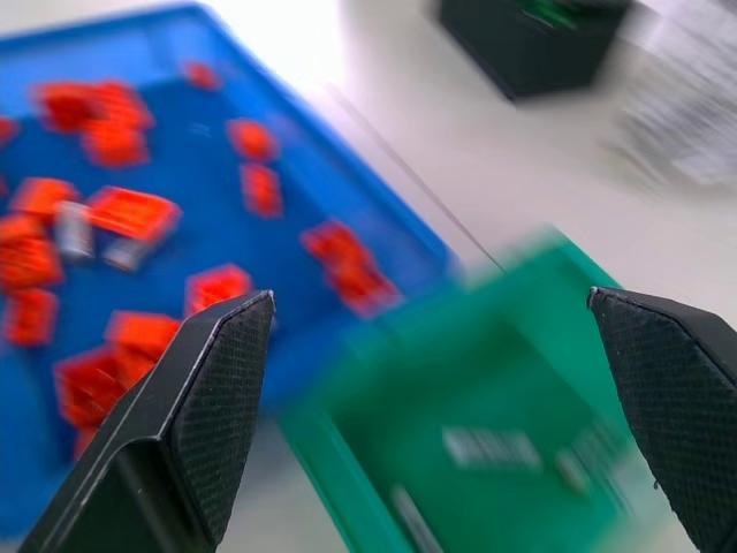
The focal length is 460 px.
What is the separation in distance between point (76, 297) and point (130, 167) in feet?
0.36

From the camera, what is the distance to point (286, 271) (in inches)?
10.96

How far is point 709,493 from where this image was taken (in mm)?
66

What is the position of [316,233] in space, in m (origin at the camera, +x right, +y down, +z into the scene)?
(-0.030, -0.028, 0.298)

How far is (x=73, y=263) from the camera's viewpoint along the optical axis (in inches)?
10.43

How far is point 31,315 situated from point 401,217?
206 mm

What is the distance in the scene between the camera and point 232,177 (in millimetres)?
321

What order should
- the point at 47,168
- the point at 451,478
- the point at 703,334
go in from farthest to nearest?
the point at 47,168, the point at 451,478, the point at 703,334

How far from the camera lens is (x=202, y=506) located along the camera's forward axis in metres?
0.06

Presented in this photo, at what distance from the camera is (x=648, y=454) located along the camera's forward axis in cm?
8.1

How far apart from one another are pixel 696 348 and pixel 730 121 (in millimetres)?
427

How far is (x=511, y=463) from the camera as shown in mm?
224

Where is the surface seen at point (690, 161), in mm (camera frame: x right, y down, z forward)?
(291, -102, 398)

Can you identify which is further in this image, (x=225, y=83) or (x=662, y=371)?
(x=225, y=83)

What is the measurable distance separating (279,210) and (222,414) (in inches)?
9.76

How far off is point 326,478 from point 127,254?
0.18 metres

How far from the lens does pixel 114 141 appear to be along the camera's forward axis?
1.037 feet

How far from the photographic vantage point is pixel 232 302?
0.09 meters

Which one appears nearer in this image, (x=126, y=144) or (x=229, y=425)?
(x=229, y=425)

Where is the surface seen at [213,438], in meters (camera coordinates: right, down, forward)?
(-0.022, 0.024, 0.068)

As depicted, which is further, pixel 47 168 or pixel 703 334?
pixel 47 168

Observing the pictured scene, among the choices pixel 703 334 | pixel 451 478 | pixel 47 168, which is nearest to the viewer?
pixel 703 334
